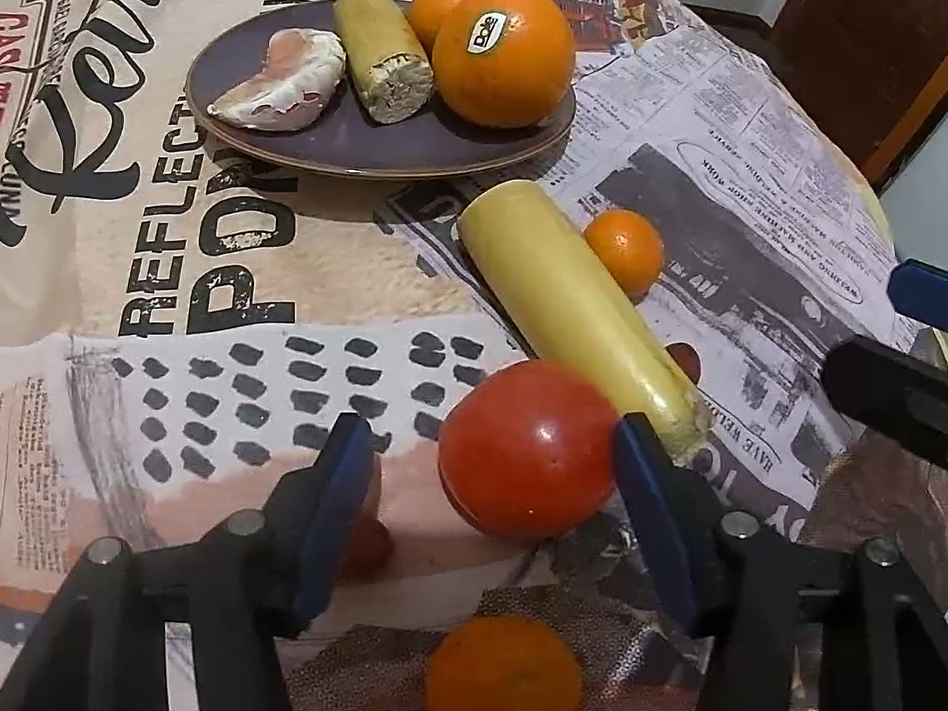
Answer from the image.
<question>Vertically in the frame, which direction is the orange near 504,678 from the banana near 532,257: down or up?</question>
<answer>down</answer>
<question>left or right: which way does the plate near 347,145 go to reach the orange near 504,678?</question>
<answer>right</answer>
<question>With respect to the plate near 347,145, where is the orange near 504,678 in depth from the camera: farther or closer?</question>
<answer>closer</answer>
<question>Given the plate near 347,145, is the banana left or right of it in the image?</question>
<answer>right</answer>
